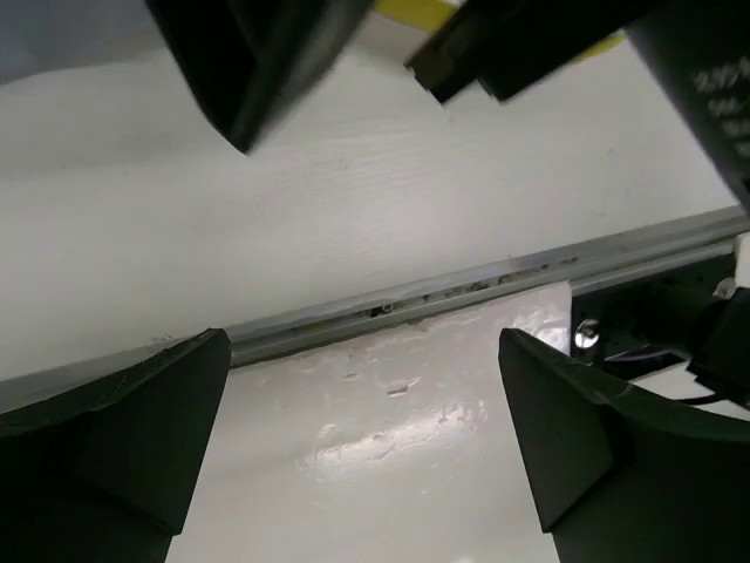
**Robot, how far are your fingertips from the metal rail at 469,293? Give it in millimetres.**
244

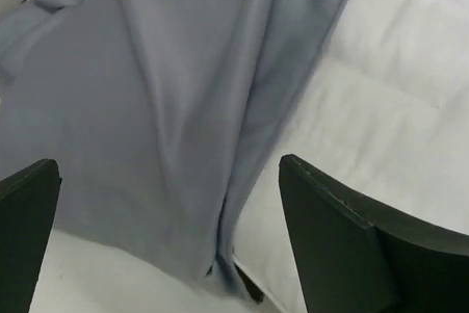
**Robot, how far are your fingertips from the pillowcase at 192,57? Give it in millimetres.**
171

